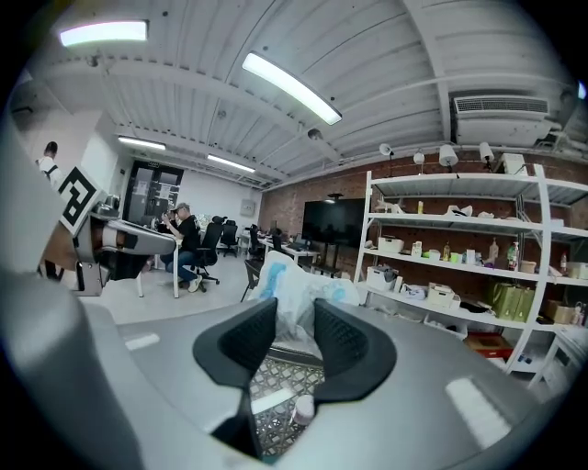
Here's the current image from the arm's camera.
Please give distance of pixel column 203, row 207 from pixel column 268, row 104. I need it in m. 3.94
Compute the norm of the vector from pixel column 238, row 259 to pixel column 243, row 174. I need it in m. 2.59
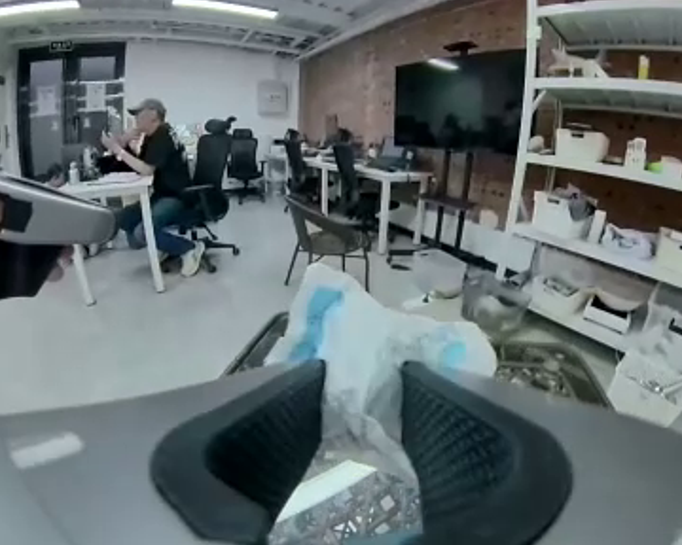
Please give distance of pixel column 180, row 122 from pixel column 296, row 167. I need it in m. 2.39
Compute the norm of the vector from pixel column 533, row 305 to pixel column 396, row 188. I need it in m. 1.95
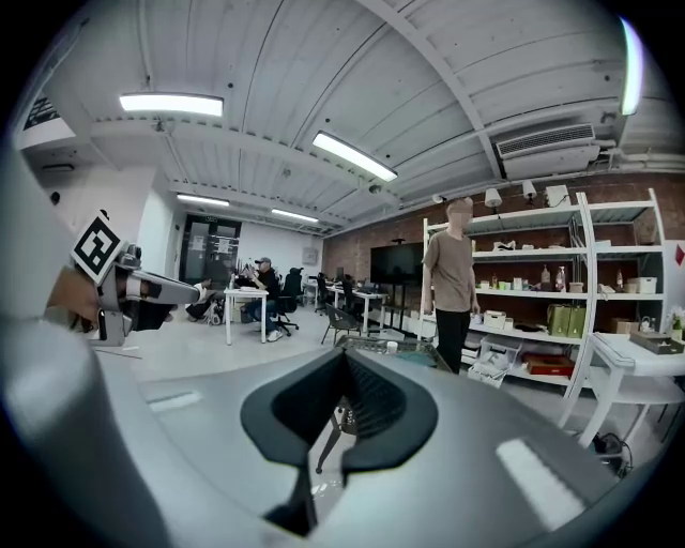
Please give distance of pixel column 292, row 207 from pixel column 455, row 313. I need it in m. 4.09
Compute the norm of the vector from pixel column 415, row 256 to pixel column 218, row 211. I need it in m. 5.32
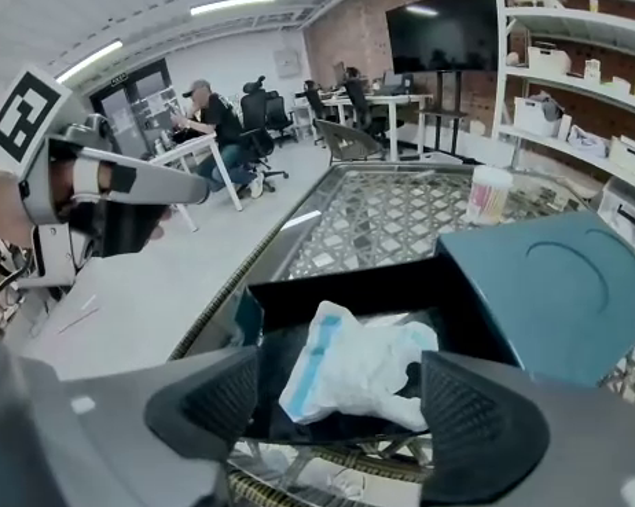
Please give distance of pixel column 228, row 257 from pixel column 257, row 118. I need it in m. 1.44
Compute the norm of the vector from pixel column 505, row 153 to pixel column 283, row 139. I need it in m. 4.24
